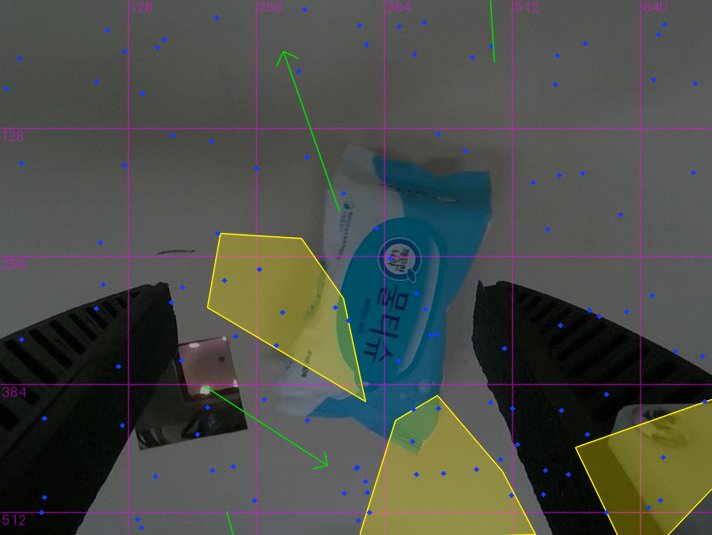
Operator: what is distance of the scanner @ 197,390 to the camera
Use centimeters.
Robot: about 27.2 cm
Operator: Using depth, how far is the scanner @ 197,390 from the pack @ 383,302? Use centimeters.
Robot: about 14.4 cm
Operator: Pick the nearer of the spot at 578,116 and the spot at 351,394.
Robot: the spot at 351,394
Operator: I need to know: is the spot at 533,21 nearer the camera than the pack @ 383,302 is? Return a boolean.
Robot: false
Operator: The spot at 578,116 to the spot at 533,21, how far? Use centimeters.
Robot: about 6.0 cm
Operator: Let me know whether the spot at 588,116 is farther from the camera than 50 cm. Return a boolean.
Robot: false
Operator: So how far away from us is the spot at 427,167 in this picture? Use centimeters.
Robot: about 25.7 cm
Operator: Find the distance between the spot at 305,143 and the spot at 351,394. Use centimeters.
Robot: about 14.6 cm
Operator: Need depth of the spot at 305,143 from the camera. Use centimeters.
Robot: about 25.9 cm
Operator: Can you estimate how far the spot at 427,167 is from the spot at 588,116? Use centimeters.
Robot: about 9.7 cm
